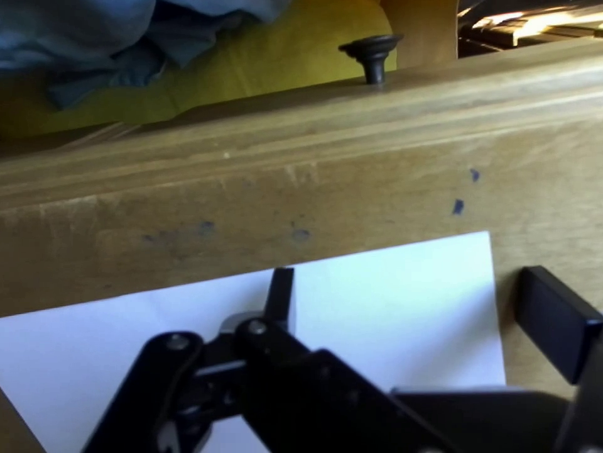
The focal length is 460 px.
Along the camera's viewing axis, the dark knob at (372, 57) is 8.2 inches out.
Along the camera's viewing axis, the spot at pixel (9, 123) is 15.6 inches out.
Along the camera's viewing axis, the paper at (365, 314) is 6.8 inches out.
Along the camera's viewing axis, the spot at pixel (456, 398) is 3.6 inches out.
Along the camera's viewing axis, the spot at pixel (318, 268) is 6.6 inches out.
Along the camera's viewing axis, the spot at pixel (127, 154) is 6.2 inches out.
